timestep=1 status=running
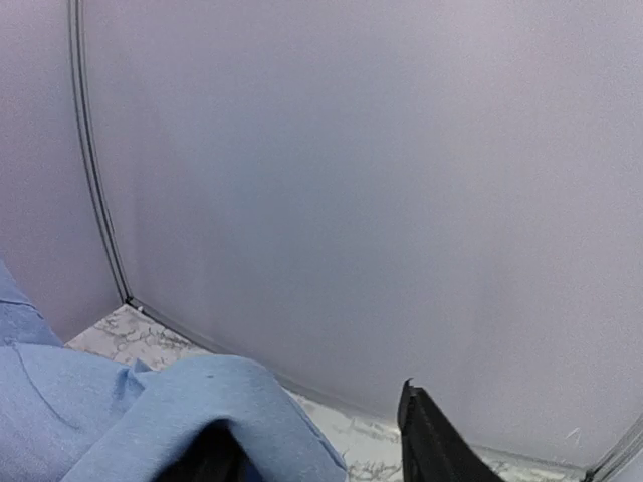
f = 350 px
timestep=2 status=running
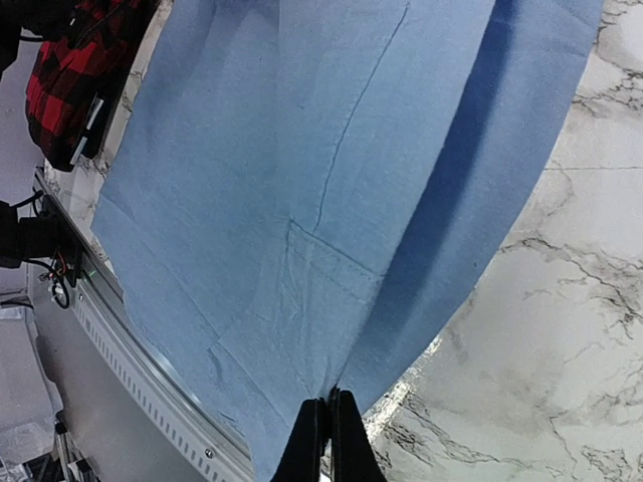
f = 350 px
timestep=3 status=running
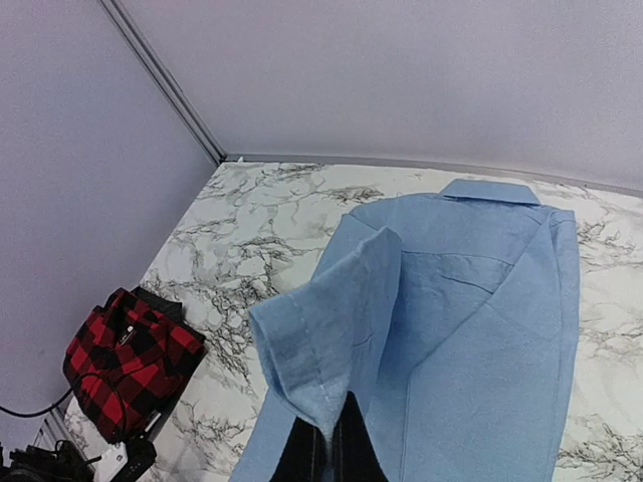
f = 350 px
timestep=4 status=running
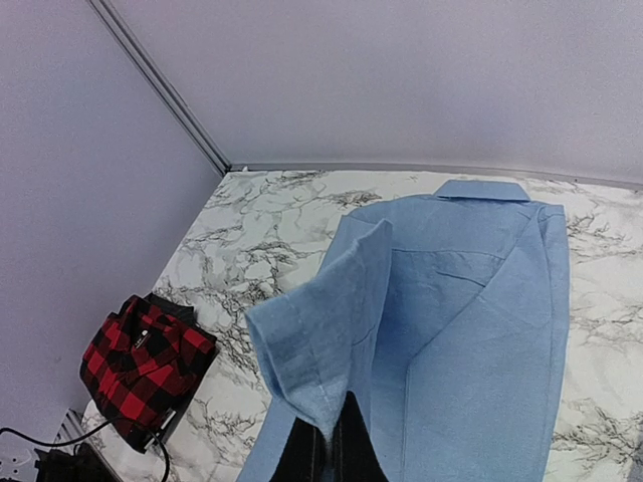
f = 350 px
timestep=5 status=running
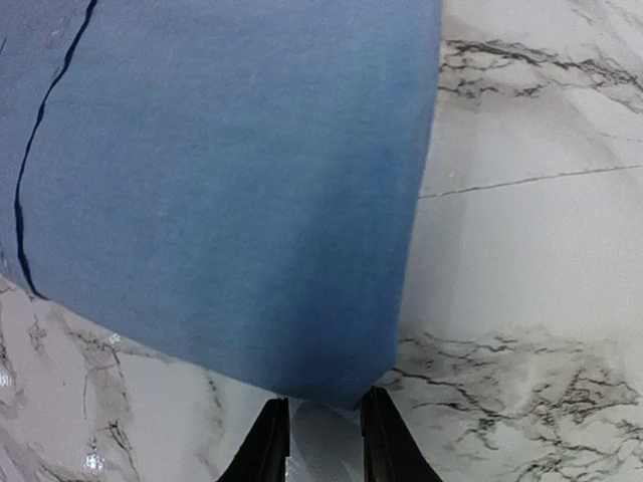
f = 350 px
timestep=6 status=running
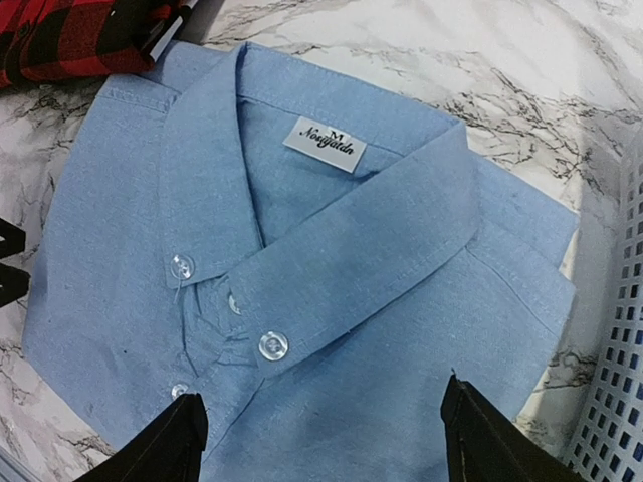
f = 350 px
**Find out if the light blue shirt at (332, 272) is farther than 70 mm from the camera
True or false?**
true

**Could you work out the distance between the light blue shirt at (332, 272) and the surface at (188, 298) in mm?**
70 mm

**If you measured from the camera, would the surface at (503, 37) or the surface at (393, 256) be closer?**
the surface at (393, 256)

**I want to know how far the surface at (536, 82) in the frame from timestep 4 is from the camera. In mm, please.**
369 mm

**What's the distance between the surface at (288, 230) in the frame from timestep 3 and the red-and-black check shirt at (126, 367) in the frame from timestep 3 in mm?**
350 mm

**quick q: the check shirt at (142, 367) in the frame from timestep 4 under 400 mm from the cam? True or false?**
false

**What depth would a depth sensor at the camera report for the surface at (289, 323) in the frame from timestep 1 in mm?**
582 mm

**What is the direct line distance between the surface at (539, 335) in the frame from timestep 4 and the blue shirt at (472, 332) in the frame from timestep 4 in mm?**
84 mm

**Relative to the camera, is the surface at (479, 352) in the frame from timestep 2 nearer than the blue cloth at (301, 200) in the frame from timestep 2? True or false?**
true

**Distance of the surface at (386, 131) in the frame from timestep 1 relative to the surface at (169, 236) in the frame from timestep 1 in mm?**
499 mm

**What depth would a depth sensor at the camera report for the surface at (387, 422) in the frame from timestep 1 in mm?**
539 mm

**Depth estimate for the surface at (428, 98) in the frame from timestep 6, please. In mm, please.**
173 mm

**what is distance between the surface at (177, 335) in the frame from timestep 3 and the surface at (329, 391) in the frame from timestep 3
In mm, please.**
474 mm

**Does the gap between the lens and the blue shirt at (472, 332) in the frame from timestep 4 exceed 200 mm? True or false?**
true

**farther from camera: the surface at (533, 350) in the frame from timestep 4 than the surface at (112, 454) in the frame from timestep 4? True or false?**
false

